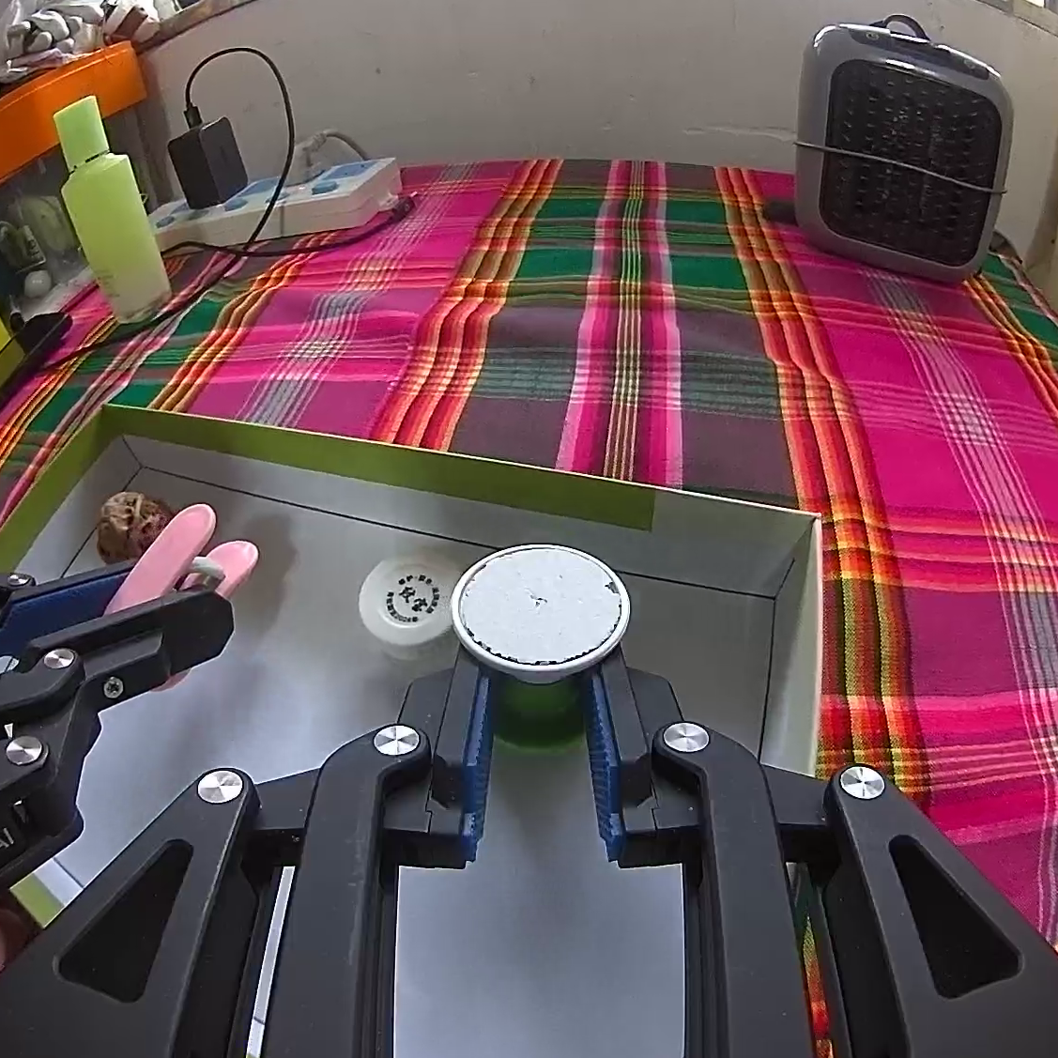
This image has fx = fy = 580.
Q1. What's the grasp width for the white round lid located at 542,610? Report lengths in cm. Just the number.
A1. 3.4

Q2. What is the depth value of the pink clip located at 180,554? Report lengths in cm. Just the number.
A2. 12.0

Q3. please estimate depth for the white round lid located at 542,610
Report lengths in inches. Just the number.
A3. 4.2

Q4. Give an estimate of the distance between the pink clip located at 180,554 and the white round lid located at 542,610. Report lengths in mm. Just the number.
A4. 87

